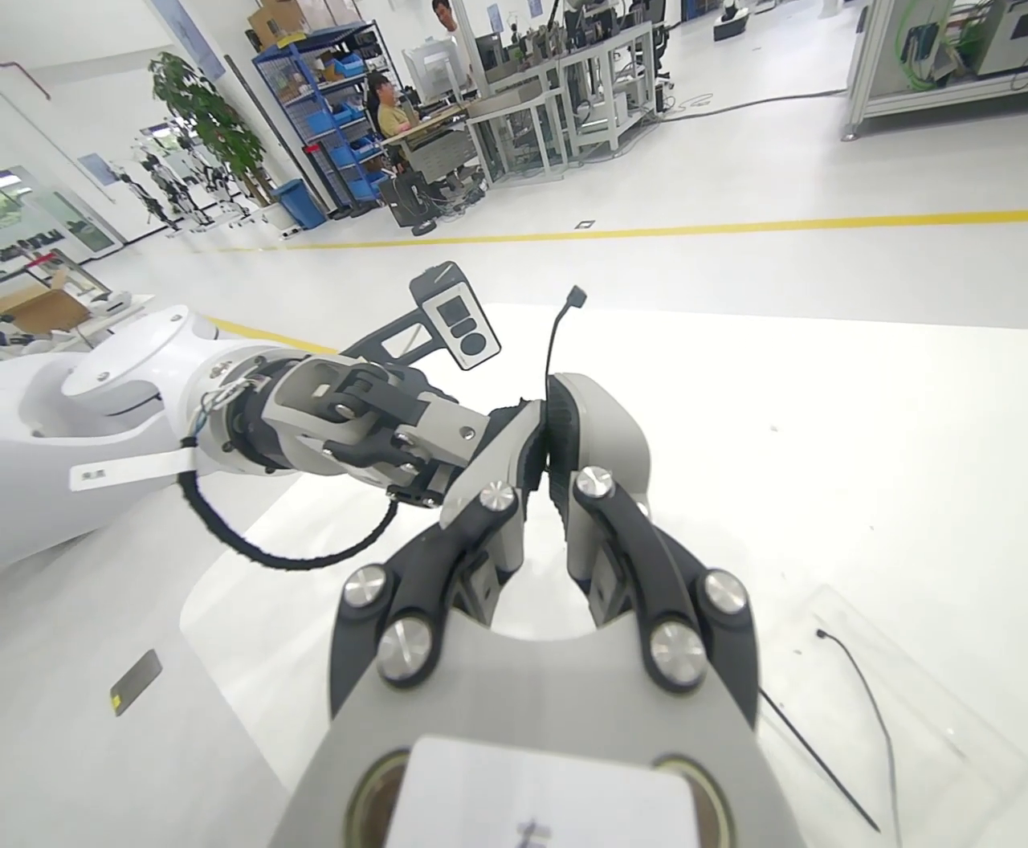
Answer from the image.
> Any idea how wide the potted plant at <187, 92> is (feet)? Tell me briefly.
Maybe 1.6 ft.
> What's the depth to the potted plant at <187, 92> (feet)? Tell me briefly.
I'd say 12.4 ft.
